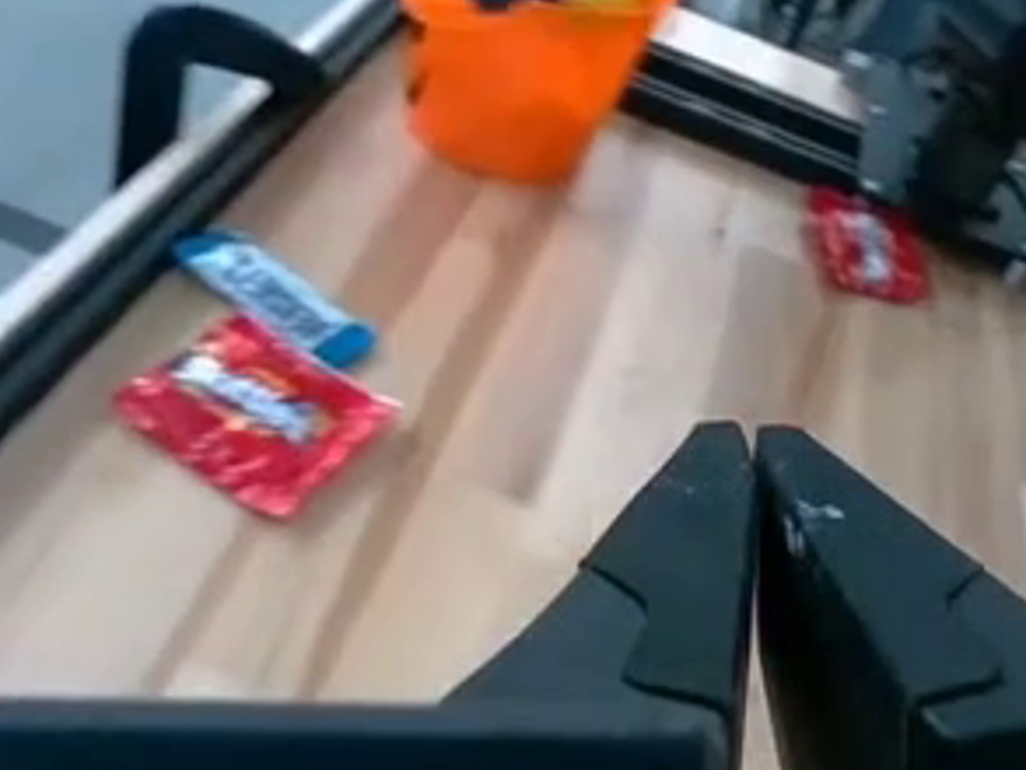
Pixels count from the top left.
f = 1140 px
**Question:** If a printer prints this photo starting from its bottom edge, which of the shiny red candy located at (870, 253) or the red packet located at (264, 418) gets printed first?
**Answer:** the red packet

**Question:** At a constant speed, which of the shiny red candy located at (870, 253) or the red packet located at (264, 418) would the camera reach later if heading straight for it?
**Answer:** the shiny red candy

**Question:** If the two objects were slid sideways until they lined up along the camera's line of sight, which would block the other from view, the shiny red candy located at (870, 253) or the red packet located at (264, 418)?
**Answer:** the red packet

**Question:** With image rows numbered from the top starting at zero, is the row number of the red packet located at (264, 418) smaller than that of the shiny red candy located at (870, 253)?
**Answer:** no

**Question:** For an arm entering from the right edge of the camera's view, which of the red packet located at (264, 418) or the shiny red candy located at (870, 253) is first in line?
**Answer:** the shiny red candy

**Question:** To make the shiny red candy located at (870, 253) bump the red packet located at (264, 418) by a sideways shove, should the shove go rightward or leftward, as the camera sees it?
**Answer:** leftward

